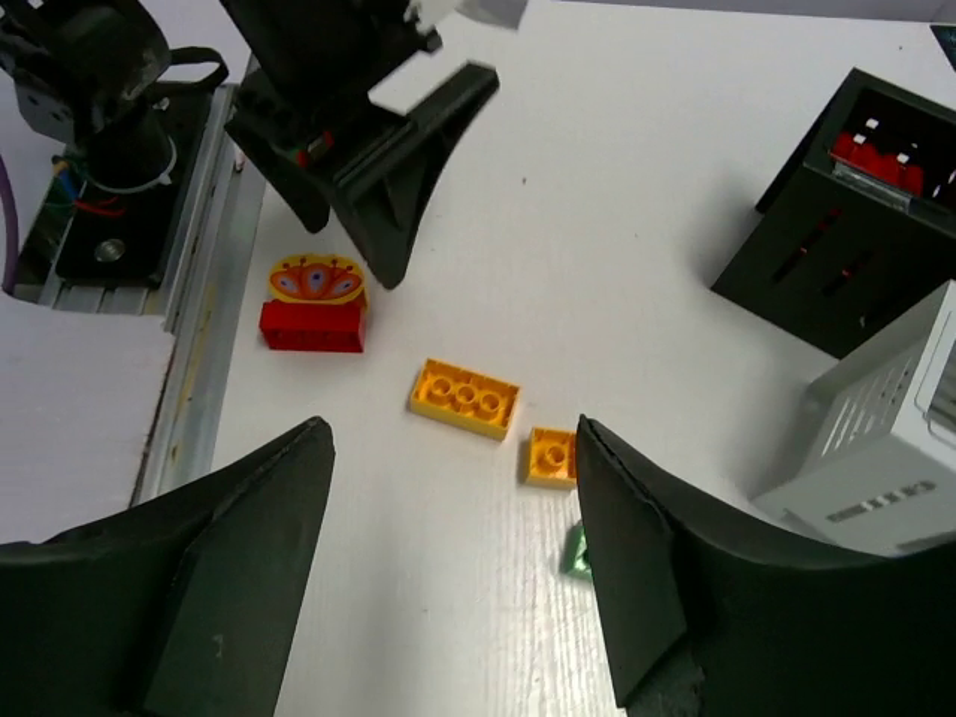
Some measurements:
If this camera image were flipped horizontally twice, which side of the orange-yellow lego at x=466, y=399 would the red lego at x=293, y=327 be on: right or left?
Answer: Left
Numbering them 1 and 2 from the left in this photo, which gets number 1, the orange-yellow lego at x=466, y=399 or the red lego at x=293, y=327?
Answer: The red lego
